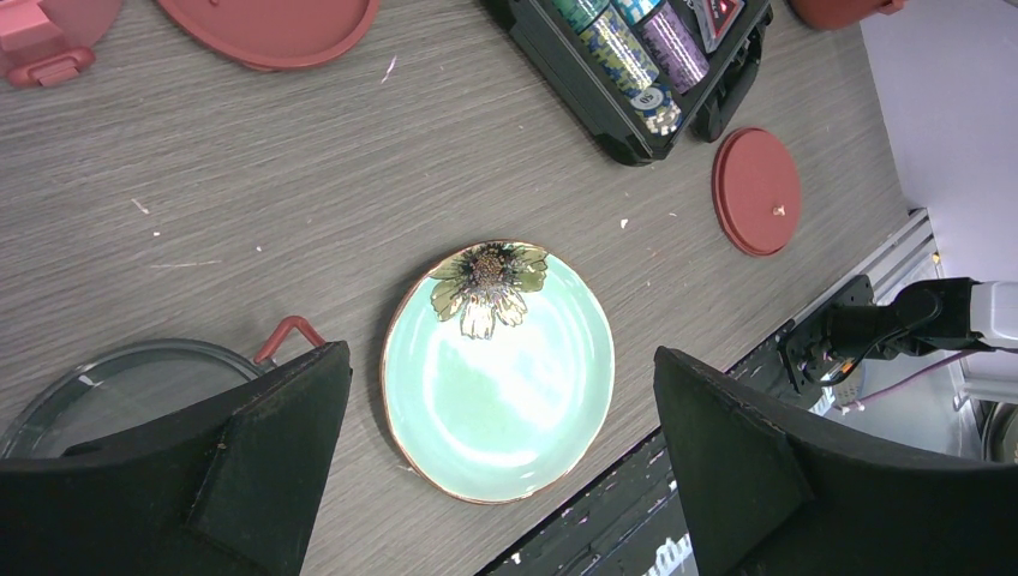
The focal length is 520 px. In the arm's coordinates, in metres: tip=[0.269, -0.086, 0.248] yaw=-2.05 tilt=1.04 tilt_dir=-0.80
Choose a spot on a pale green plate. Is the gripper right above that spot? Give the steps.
Pale green plate: pixel (496, 402)
Where the gripper would land: (341, 342)
Gap right in the image: about 0.118 m
Gap up in the image: about -0.048 m
Image right, in the arm's axes = (cos(yaw), sin(yaw)) = (cos(-2.05), sin(-2.05)) = (-0.461, -0.887)
Image up, in the arm's axes = (-sin(yaw), cos(yaw)) = (0.887, -0.461)
Move = gap right * image right + gap up * image up = 0.118 * (-0.461, -0.887) + (-0.048) * (0.887, -0.461) = (-0.097, -0.083) m
New position = tip + move = (0.269, -0.086) + (-0.097, -0.083) = (0.172, -0.169) m
Length of the move = sqrt((-0.097)^2 + (-0.083)^2) = 0.128 m
Lined up (within 0.02 m)? 0.128 >= 0.02, so no
